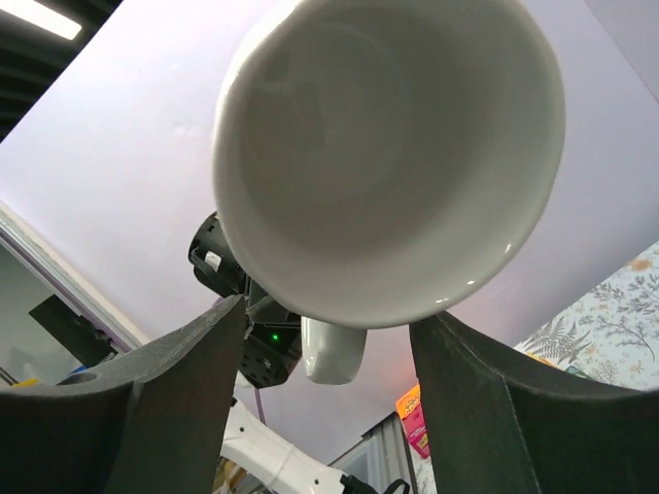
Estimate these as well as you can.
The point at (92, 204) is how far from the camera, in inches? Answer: ~31.1 in.
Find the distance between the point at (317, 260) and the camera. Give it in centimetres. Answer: ~12.7 cm.
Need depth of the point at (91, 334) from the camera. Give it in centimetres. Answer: ~81.9 cm.
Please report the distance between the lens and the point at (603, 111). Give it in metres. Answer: ~0.708 m.
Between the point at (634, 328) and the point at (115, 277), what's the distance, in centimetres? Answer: ~91.7 cm.
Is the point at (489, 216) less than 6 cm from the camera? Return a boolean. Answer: False
